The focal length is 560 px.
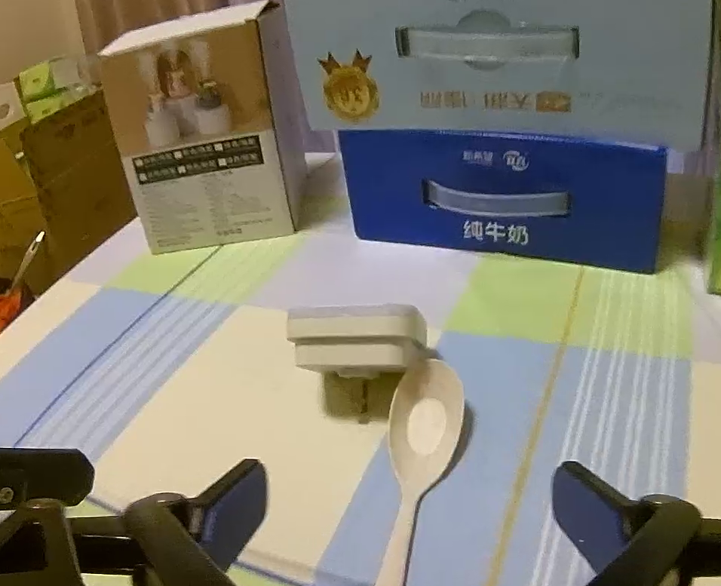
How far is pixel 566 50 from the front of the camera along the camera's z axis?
288 mm

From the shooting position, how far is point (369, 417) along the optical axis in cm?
27.4

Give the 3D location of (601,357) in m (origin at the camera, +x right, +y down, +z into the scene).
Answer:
(0.128, 0.033, 0.280)

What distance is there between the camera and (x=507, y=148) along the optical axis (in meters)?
0.34

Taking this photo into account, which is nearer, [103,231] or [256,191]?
[256,191]

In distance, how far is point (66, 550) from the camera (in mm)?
67

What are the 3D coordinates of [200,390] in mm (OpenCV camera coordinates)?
(-92, 54, 310)

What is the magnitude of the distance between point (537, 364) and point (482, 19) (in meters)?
0.20

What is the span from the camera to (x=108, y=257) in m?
0.47

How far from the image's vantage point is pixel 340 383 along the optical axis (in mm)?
297

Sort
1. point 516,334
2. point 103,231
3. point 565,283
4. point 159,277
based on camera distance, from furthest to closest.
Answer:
point 103,231, point 159,277, point 565,283, point 516,334

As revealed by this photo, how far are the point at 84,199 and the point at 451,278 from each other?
958 millimetres

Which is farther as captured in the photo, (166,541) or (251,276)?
(251,276)

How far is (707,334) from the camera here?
27.8cm

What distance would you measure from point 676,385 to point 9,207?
1107 millimetres

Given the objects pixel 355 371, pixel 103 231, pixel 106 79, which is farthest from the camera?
pixel 103 231

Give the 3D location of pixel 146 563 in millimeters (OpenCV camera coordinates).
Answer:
(-32, 39, 72)

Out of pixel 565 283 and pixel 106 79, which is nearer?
pixel 565 283

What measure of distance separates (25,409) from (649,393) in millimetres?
372

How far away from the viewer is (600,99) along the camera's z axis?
0.969ft

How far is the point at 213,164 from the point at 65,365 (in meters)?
0.18

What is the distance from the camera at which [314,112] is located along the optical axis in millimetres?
382

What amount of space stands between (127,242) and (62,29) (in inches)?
61.78
